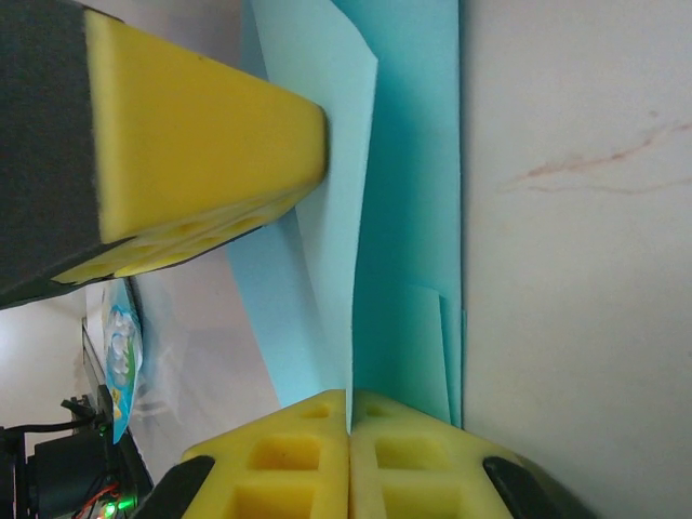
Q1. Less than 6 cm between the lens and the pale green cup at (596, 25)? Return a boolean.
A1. I can't spot any pale green cup.

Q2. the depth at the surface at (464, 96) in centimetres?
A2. Around 7.5 cm.

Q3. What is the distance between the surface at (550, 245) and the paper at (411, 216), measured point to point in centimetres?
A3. Best guess: 2.8 cm.

